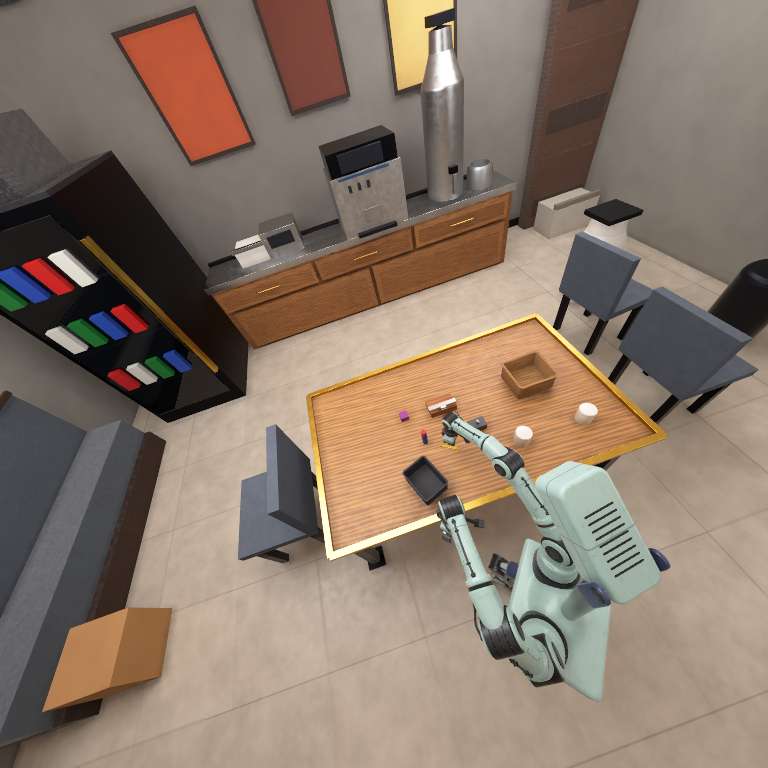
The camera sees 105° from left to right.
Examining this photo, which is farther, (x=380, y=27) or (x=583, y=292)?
(x=380, y=27)

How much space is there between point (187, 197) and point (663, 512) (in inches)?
193.67

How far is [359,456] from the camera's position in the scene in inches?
65.77

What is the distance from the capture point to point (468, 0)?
8.557 feet

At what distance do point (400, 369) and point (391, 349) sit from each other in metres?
1.252

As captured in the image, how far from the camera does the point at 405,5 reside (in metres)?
2.511

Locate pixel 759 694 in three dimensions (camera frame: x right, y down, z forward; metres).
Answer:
(1.751, 1.448, 1.352)

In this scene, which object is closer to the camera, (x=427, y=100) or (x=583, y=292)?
(x=583, y=292)

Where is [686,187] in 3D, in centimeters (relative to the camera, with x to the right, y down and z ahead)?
(300.8, -195.4, 288.4)

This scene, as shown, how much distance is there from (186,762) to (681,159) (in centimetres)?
599.7

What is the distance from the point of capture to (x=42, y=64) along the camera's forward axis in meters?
2.256

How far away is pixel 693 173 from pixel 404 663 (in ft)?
15.620

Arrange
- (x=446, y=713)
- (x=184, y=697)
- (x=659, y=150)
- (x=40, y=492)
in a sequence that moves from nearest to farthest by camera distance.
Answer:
1. (x=446, y=713)
2. (x=184, y=697)
3. (x=40, y=492)
4. (x=659, y=150)

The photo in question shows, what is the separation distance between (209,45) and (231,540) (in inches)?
158.25

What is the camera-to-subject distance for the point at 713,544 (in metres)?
1.703

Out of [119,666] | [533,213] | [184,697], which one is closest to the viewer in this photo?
[119,666]

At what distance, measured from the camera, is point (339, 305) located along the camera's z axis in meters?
3.550

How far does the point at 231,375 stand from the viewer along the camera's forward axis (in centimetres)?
308.0

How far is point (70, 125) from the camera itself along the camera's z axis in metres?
2.511

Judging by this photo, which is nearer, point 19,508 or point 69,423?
point 19,508

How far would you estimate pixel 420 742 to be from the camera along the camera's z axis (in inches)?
57.89

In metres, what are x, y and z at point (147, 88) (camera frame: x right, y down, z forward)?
(-2.000, -2.499, 2.452)

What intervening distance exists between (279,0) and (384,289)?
2.424 metres
